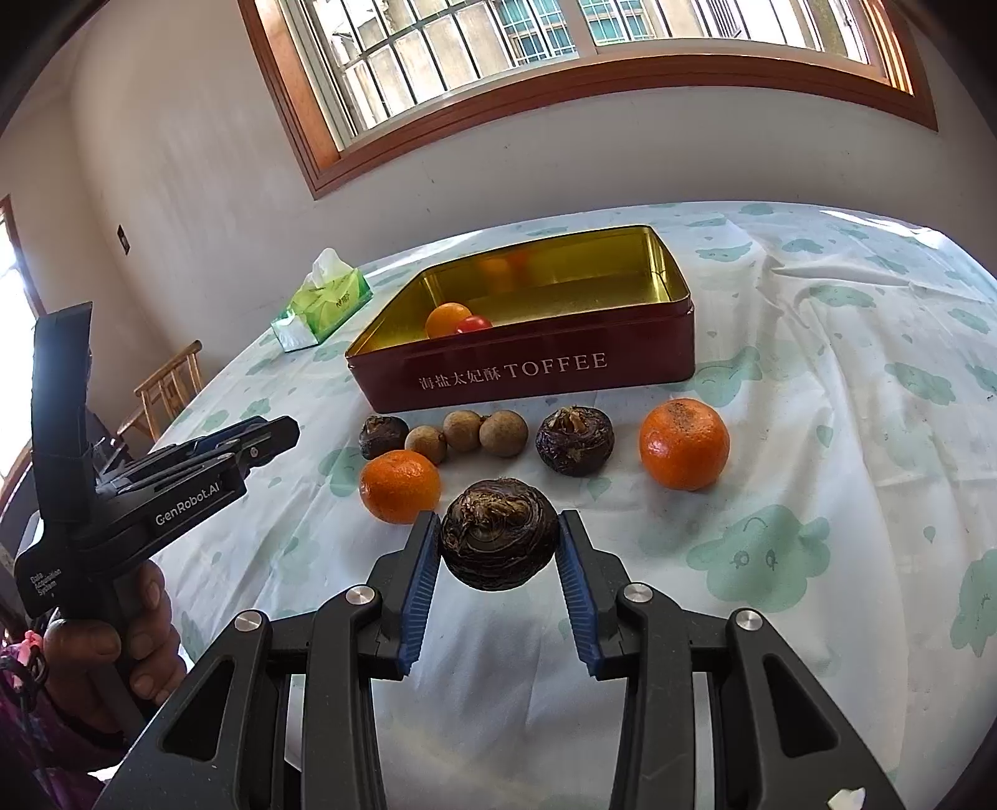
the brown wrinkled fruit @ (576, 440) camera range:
17.4 centimeters
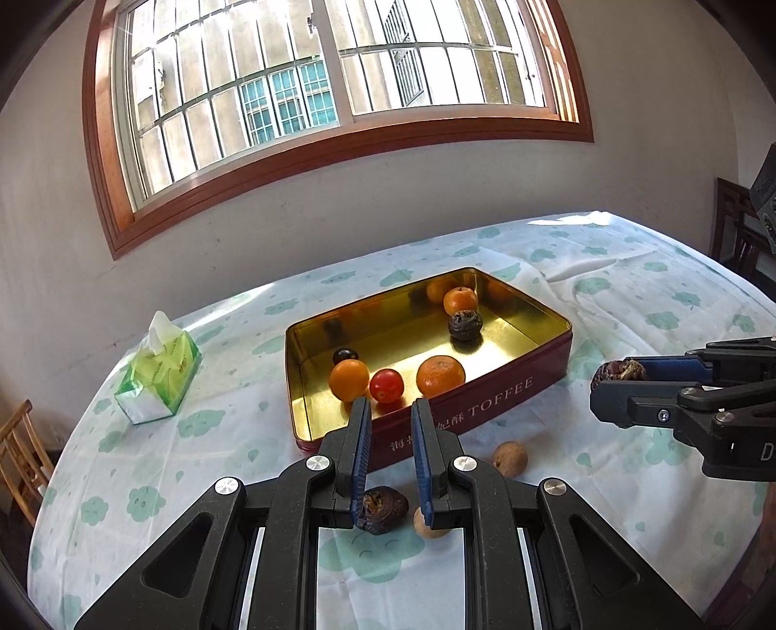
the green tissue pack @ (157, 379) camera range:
28.1 centimeters
